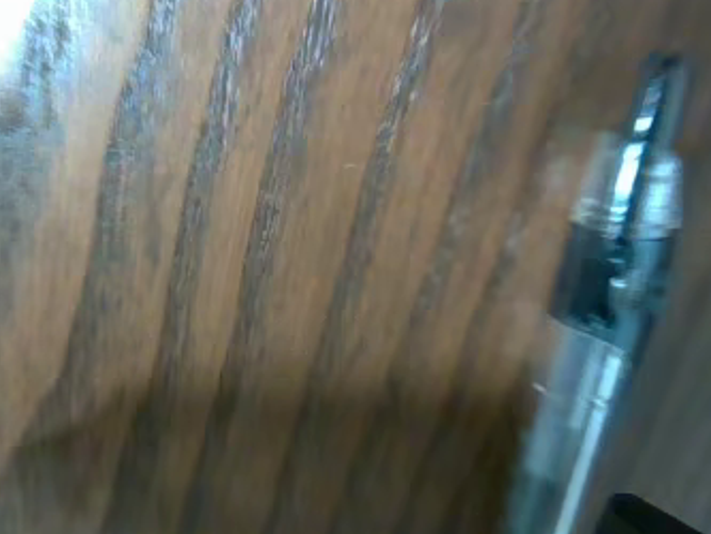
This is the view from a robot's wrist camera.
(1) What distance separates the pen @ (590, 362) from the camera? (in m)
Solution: 0.101 metres
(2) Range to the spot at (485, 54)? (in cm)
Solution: 8.7 centimetres
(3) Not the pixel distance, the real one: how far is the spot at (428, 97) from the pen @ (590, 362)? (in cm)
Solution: 4.4 centimetres
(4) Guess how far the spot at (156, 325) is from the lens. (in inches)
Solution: 3.7 inches
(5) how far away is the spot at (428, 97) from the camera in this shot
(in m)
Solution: 0.088 metres
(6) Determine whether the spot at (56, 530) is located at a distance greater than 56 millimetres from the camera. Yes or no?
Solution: yes
